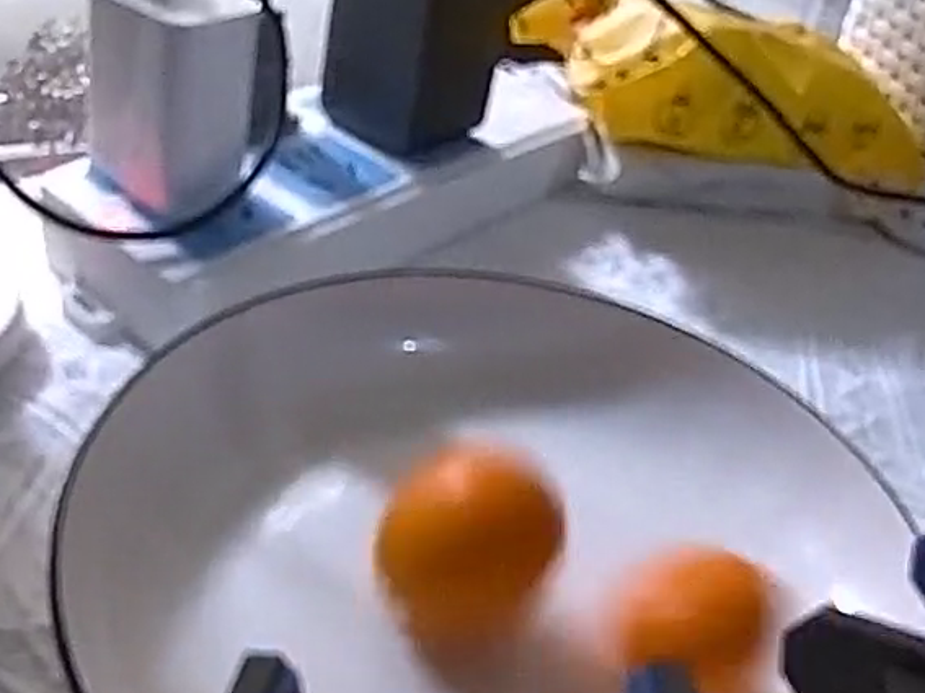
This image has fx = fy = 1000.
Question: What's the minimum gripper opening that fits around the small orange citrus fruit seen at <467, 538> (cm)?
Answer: 3.2 centimeters

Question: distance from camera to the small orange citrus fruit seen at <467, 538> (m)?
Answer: 0.180 meters

